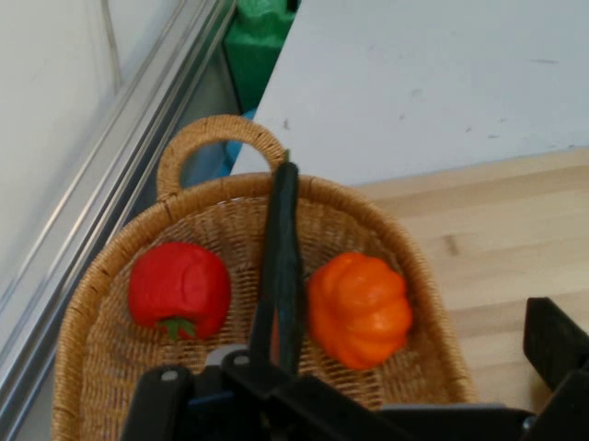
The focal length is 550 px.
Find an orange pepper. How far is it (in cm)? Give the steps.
Location: (359, 310)
Edges: (319, 268), (397, 350)
Size in the image = sqrt((397 - 319)**2 + (350 - 268)**2) = 113 px
Actual size ~ 7.6 cm
Depth = focal length * actual size / size in the image = 550 * 7.6 / 113 = 37.0 cm
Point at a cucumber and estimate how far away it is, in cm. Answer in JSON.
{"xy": [281, 249], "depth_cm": 39.7}
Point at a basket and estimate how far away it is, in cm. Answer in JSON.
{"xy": [93, 304], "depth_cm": 40.8}
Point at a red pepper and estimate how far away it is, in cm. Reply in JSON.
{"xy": [177, 288], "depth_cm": 39.6}
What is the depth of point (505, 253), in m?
0.46
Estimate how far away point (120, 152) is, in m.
0.63
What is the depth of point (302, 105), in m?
0.60
